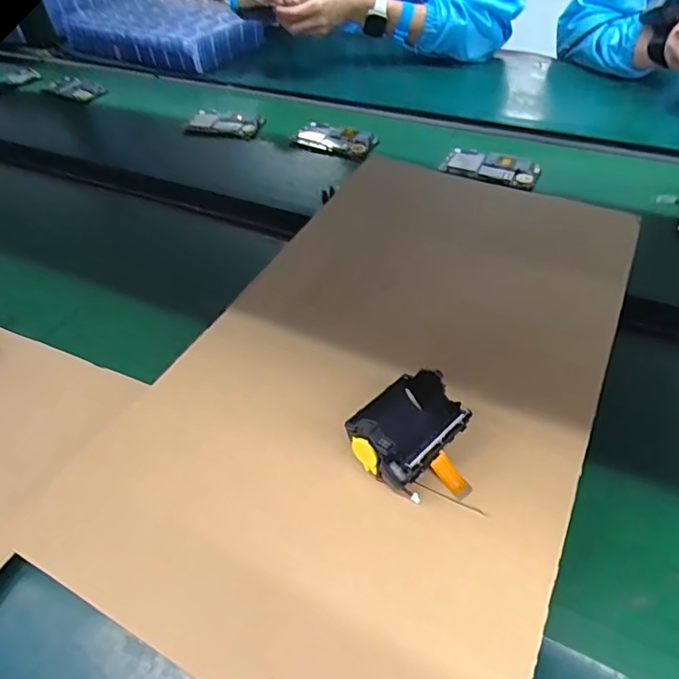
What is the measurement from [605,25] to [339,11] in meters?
0.436

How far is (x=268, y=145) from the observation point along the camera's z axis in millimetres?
757

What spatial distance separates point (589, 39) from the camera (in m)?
0.869

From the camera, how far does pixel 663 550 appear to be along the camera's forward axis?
345 mm

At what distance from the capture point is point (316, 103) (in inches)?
31.68

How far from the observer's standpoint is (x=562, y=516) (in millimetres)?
312

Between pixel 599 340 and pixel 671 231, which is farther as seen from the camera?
pixel 671 231

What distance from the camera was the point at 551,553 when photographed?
0.296 meters

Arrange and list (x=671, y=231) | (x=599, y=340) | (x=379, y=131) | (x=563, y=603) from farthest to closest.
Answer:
1. (x=379, y=131)
2. (x=671, y=231)
3. (x=599, y=340)
4. (x=563, y=603)

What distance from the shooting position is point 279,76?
1052 mm

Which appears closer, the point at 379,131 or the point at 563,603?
the point at 563,603

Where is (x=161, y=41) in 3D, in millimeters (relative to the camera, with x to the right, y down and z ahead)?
(-296, -496, 867)

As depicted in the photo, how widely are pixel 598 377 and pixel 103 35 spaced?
954 millimetres

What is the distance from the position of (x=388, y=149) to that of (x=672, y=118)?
50.4cm

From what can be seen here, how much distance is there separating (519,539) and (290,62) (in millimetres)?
1033

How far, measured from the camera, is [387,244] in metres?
0.498

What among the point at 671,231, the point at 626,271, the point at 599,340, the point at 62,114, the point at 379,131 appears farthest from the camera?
the point at 62,114

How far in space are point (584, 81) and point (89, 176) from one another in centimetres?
81.7

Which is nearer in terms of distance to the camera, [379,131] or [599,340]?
[599,340]

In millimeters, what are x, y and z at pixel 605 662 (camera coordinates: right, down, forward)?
(155, 189, 304)

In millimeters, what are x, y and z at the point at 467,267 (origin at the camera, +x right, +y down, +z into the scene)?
(121, -68, 492)

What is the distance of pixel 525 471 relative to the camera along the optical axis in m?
0.333

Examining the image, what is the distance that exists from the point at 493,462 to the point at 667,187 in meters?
0.495
